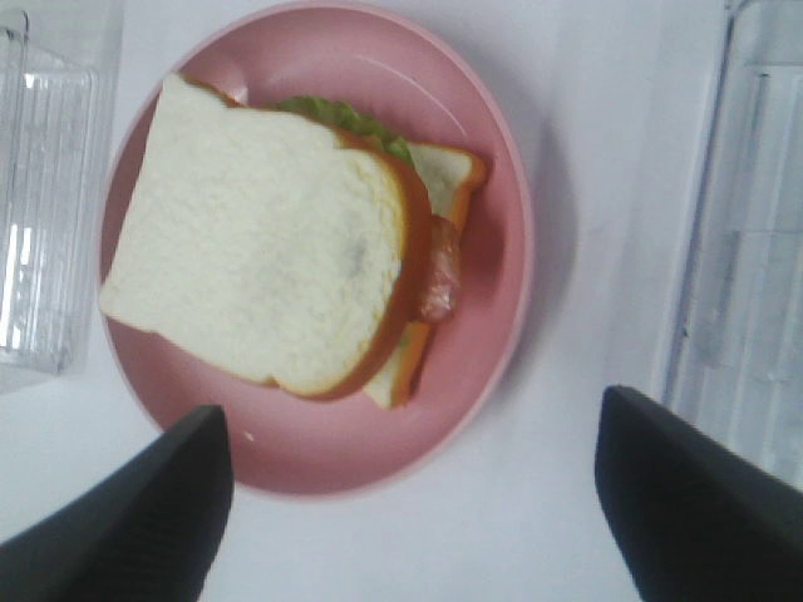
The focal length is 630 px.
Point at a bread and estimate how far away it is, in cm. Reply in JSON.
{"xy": [269, 256], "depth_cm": 22.5}
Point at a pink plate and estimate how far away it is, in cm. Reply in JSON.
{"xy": [360, 55], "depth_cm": 26.3}
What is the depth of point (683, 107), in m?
0.229
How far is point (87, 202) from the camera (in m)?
0.339
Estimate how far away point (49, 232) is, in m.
0.348
